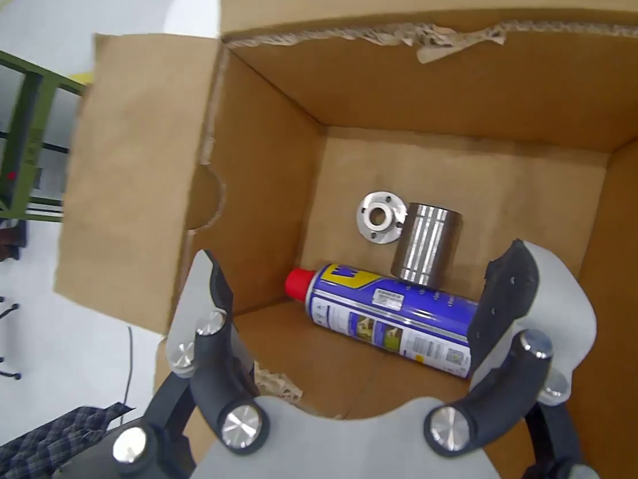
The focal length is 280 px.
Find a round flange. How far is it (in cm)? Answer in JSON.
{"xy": [382, 211], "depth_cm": 29.8}
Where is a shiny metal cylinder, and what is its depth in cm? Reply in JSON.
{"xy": [423, 254], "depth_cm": 24.2}
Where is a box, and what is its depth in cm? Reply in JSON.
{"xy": [553, 95], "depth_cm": 16.5}
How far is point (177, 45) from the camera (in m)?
0.195
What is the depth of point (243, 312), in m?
0.272
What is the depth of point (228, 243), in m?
0.239
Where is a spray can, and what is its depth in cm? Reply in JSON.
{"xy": [417, 323], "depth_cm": 22.6}
